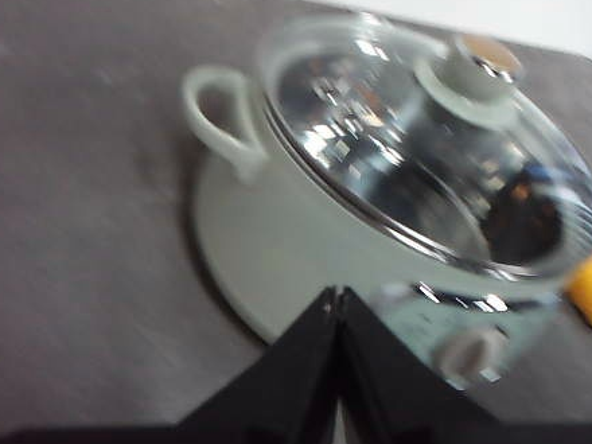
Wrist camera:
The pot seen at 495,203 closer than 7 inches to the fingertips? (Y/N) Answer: N
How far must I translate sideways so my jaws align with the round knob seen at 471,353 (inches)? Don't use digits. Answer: right by three inches
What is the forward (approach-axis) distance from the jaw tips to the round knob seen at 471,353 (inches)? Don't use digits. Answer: six inches
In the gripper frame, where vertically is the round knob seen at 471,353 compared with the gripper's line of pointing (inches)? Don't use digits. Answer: down by five inches
